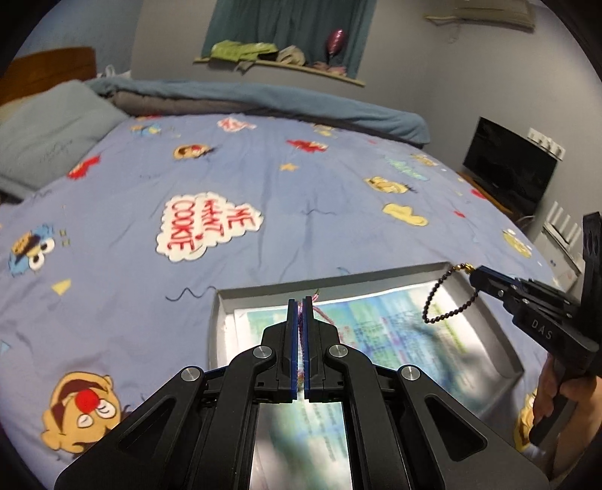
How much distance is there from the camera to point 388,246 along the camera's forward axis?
13.22 inches

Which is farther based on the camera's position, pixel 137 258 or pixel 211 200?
pixel 211 200

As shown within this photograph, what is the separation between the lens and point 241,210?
0.34 m

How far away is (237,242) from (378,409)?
26.2 centimetres

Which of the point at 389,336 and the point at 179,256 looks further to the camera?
the point at 179,256

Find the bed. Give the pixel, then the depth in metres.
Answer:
[263,169], 0.472 metres

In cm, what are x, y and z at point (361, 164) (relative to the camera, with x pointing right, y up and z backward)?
(17.3, 24.0, -61.6)

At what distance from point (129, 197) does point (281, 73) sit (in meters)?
2.02

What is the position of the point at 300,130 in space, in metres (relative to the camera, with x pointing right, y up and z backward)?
(0.000, 0.459, -0.814)

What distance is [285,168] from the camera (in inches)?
19.58

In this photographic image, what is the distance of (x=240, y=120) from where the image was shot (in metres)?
0.79

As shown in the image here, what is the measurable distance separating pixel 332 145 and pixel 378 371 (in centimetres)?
76.0

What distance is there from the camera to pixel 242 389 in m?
0.06

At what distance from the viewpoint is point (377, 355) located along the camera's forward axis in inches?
7.81

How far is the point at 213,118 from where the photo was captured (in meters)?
0.74

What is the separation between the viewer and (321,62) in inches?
77.11

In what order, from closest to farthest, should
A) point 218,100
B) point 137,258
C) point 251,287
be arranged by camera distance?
point 251,287
point 137,258
point 218,100

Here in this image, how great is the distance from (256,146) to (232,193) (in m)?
0.28
